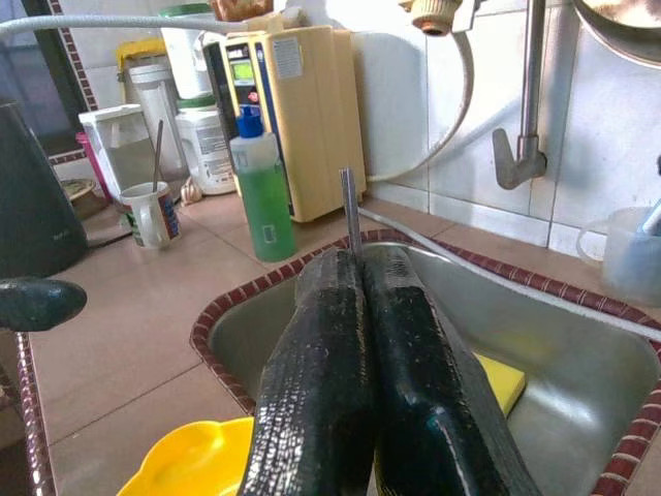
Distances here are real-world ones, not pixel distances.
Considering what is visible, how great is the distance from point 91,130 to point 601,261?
845 mm

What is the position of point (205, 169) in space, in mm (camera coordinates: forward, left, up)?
(841, 257, 142)

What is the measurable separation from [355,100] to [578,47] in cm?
31.6

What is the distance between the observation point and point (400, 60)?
597 millimetres

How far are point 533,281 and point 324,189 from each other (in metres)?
0.326

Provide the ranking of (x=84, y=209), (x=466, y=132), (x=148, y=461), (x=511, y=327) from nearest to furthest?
(x=148, y=461)
(x=511, y=327)
(x=466, y=132)
(x=84, y=209)

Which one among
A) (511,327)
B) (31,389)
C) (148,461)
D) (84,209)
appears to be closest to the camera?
(148,461)

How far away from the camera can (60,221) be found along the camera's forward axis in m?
0.642

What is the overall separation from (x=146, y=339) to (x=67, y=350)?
0.092 meters

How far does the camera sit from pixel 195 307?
1.666 feet

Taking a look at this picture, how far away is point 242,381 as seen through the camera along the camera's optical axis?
48.9 cm

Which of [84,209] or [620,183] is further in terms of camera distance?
[84,209]

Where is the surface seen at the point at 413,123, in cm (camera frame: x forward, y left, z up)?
(61.9, -12.3, 17.4)

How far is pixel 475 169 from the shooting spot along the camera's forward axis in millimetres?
567

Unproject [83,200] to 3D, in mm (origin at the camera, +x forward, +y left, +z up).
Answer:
(848, 511, 80)

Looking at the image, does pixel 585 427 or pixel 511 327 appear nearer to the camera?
pixel 585 427

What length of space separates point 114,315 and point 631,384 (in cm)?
56.5

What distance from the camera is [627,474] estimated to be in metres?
0.270

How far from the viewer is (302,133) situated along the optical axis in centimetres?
59.6

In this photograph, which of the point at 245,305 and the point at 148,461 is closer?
the point at 148,461

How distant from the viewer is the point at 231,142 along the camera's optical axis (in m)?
0.533

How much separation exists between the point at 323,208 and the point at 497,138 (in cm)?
28.9

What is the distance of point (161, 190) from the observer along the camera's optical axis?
65.3 centimetres
